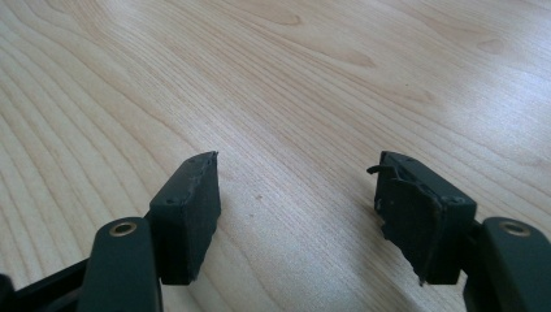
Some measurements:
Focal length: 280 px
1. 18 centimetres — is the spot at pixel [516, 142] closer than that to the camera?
yes
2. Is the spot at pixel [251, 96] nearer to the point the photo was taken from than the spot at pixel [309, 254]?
no
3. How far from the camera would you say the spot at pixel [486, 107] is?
13.3 centimetres
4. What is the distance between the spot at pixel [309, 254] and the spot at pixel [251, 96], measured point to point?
7.7 centimetres
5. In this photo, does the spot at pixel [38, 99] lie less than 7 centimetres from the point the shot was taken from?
no
